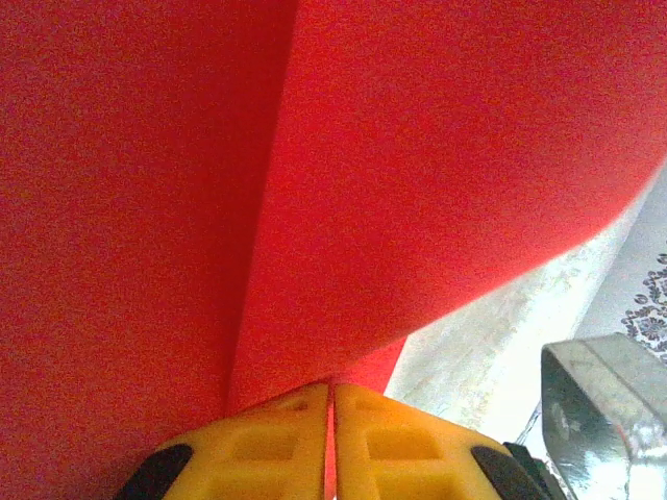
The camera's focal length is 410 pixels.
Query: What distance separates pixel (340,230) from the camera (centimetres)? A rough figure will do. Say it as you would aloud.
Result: Seven centimetres.
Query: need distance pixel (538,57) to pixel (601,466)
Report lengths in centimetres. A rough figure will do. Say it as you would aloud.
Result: Ten centimetres.
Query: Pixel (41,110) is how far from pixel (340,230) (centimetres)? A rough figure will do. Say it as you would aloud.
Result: Five centimetres.
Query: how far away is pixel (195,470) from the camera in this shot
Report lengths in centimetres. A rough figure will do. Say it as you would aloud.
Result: Six centimetres.
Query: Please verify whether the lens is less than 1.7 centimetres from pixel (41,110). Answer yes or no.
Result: No.
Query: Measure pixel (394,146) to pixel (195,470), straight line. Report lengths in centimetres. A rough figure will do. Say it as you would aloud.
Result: Six centimetres.
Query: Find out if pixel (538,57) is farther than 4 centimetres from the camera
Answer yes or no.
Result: Yes.
